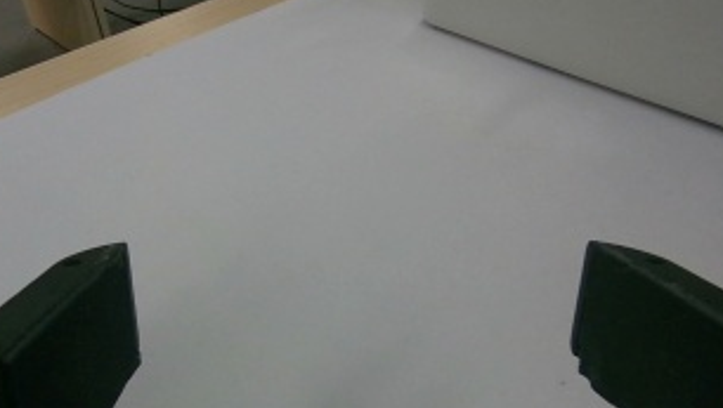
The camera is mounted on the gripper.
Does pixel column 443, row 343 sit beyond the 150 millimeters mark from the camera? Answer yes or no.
Yes

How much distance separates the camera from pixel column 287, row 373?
Approx. 204 millimeters

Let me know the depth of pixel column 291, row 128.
Approx. 331 millimeters

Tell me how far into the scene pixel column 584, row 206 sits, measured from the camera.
Approx. 293 millimeters

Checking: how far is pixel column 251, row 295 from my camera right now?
Approx. 231 millimeters

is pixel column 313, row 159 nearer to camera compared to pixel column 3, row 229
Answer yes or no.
No

